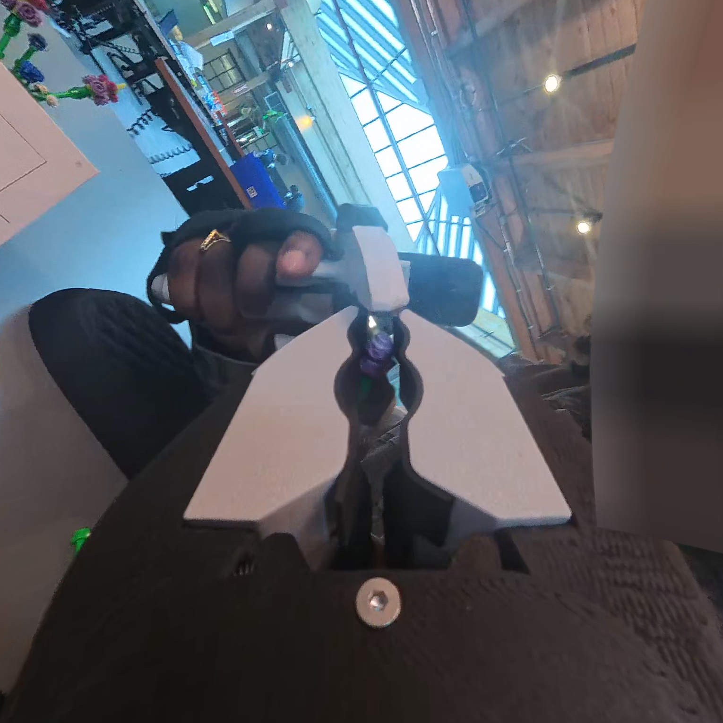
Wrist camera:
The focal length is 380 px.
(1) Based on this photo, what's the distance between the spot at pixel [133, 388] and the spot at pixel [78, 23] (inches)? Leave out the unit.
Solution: 199.4
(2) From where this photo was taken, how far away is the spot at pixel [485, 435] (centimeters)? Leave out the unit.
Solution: 7.8
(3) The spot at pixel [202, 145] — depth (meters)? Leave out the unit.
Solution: 1.605
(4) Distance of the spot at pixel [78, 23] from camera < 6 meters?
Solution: Yep
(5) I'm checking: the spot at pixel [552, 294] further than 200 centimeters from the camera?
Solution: Yep
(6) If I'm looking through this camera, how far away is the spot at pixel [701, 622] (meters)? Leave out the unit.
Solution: 0.050
